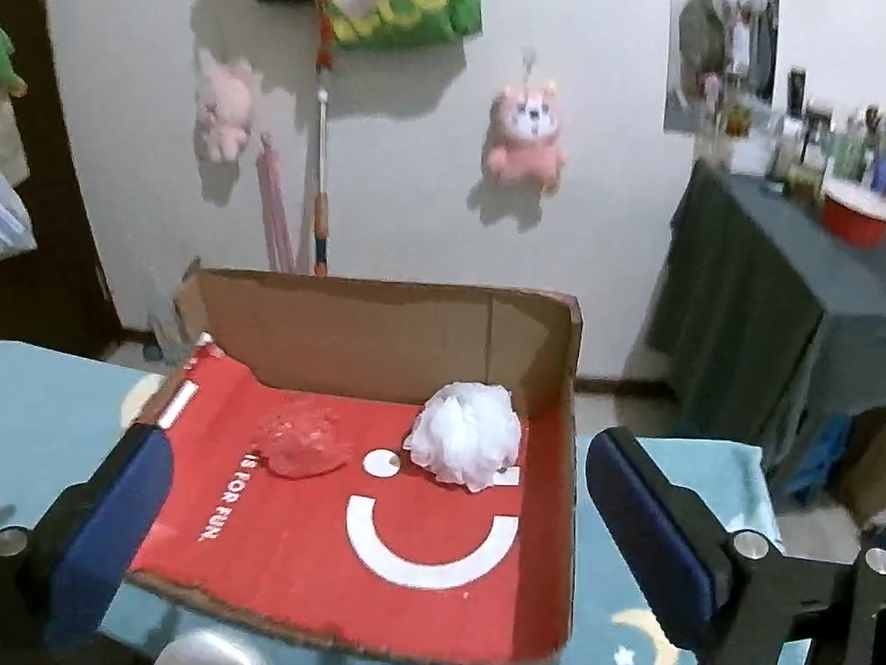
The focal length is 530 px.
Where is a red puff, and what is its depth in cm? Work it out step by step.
Location: (302, 441)
Edges: (284, 406), (318, 473)
Span in the image = sqrt((318 - 284)**2 + (473 - 406)**2) = 75 px
Real span ~ 6.3 cm
Depth = focal length * real span / span in the image = 530 * 6.3 / 75 = 44.5 cm
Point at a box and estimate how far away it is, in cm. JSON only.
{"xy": [335, 558], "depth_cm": 35.9}
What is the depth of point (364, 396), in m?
0.515
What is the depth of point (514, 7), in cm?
103.0
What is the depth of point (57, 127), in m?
1.423
